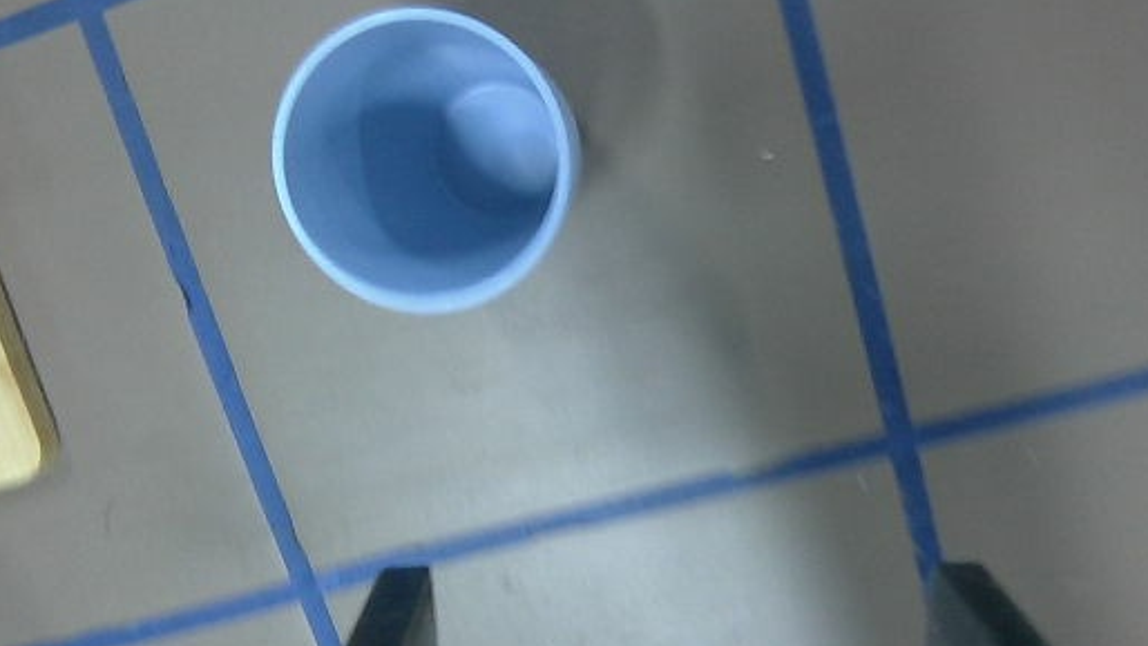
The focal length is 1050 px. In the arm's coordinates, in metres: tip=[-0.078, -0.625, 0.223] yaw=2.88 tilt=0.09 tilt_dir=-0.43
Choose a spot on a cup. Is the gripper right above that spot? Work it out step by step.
Cup: pixel (423, 135)
Spot straight below the gripper: (707, 336)
Offset right in the image ≈ -0.099 m
Offset up in the image ≈ 0.074 m
Image right, in the arm's axes = (cos(yaw), sin(yaw)) = (cos(2.88), sin(2.88)) = (-0.966, 0.259)
Image up, in the arm's axes = (-sin(yaw), cos(yaw)) = (-0.259, -0.966)
Move = offset right · image right + offset up · image up = -0.099 · (-0.966, 0.259) + 0.074 · (-0.259, -0.966) = (0.076, -0.097) m
Target = tip + move = (-0.078, -0.625) + (0.076, -0.097) = (-0.002, -0.722) m
Distance to move = √(0.076² + (-0.097)²) = 0.123 m
Lined up (within 0.02 m)? 0.123 ≥ 0.02, so no
